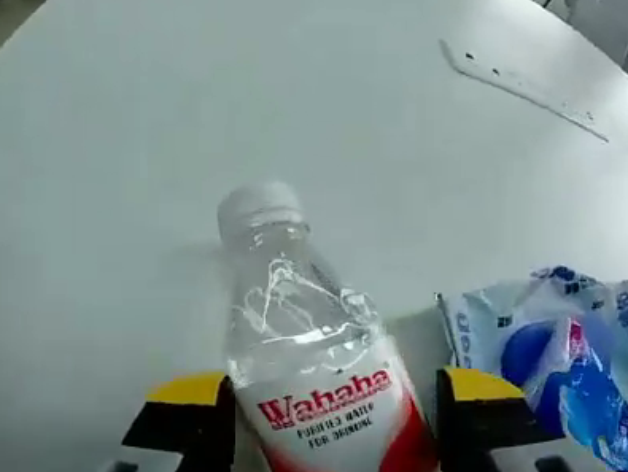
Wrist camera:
### Which is closer: the blue packet at column 565, row 364, the spot at pixel column 447, row 54?
A: the spot at pixel column 447, row 54 B: the blue packet at column 565, row 364
B

### How much distance separates the camera from the spot at pixel column 170, row 5?
A: 9.0 inches B: 4.5 inches
A

### Nearer to camera: the spot at pixel column 285, row 158, or the spot at pixel column 75, row 367?
A: the spot at pixel column 75, row 367 B: the spot at pixel column 285, row 158
A

